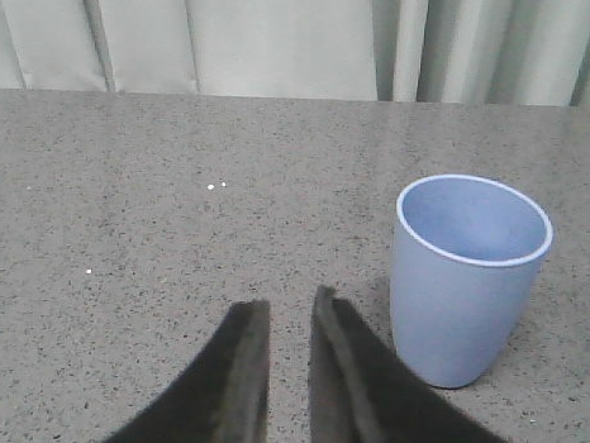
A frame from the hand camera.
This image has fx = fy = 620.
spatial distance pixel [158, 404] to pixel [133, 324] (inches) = 12.9
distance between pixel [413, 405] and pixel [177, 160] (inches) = 19.6
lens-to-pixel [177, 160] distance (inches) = 21.9
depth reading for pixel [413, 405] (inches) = 3.1
